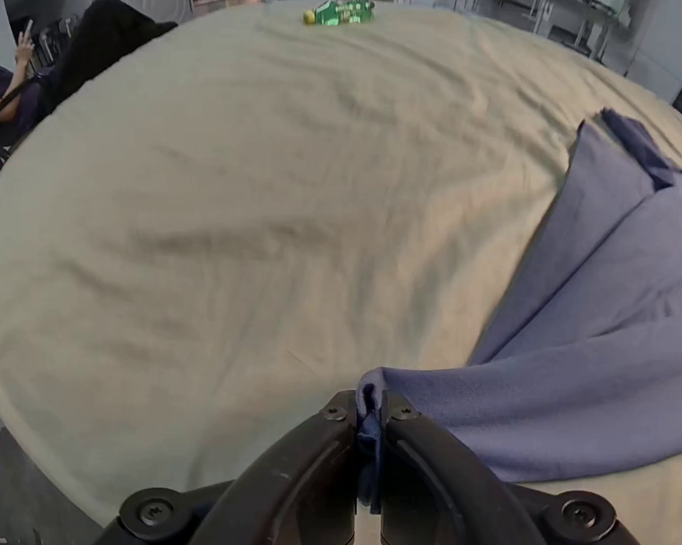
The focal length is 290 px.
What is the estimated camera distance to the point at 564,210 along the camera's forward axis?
0.581 ft

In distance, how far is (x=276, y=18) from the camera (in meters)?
0.502

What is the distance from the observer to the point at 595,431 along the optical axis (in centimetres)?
10.9

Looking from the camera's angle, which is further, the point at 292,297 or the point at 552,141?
the point at 552,141

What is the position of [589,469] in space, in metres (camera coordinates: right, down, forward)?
(0.137, 0.115, 0.099)

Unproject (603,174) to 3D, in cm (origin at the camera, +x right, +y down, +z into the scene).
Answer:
(25.8, -9.7, 20.1)

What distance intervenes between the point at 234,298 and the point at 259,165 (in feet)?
0.354

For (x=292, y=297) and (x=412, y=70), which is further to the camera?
(x=412, y=70)

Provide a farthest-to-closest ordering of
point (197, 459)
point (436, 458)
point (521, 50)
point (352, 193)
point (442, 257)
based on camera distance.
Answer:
1. point (521, 50)
2. point (352, 193)
3. point (442, 257)
4. point (197, 459)
5. point (436, 458)

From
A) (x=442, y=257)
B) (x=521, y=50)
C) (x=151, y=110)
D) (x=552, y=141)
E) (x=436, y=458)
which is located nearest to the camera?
(x=436, y=458)

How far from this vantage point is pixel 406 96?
0.259 meters

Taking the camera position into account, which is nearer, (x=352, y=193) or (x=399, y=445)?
(x=399, y=445)

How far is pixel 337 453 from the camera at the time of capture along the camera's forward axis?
0.241 ft

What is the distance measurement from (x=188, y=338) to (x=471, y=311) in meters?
0.150

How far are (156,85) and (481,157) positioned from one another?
0.442m

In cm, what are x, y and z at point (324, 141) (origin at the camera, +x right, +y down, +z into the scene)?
(-1.5, -10.4, 21.8)

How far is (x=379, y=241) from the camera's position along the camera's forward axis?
16.7cm

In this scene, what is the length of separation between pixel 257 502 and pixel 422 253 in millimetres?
144

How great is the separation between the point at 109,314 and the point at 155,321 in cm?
3.8

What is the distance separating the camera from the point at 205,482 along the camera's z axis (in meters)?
0.105

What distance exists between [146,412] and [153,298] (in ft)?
0.211

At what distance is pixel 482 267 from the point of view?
0.157 meters

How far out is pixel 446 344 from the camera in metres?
0.136
